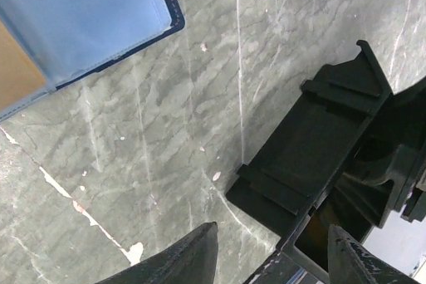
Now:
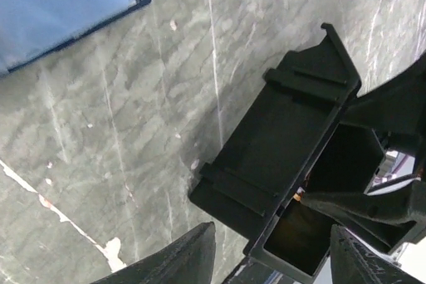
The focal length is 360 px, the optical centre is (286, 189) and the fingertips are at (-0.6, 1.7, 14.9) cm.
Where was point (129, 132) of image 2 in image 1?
[157, 145]
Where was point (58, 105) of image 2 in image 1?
[96, 119]
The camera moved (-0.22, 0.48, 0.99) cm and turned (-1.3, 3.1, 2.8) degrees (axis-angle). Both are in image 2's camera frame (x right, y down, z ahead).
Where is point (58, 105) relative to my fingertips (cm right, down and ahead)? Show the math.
Same point in image 1: (96, 119)
Lens distortion: small
With the camera's turn undone = (96, 119) rotated by (1.3, -3.1, -2.8) degrees = (66, 118)
Parallax in y = 118 − 105 = 13 px
Pixels from centre = 118 − 189 = -71 px
Depth = (focal length × move down − pixels from centre × move ahead) / parallax = (360 × 0.48 − (-71) × 0.99) / 13 = (172.8 − (-70.29)) / 13 = 243.09 / 13 = 18.7 cm
Right of the camera ≈ -12.0 cm
Down from the camera ≈ -4.4 cm
Offset = (right, down, depth) − fingertips = (-12.0, -4.4, 18.7) − (-0.6, 1.7, 14.9) = (-11.4, -6.1, 3.8) cm
Between the fingers? no
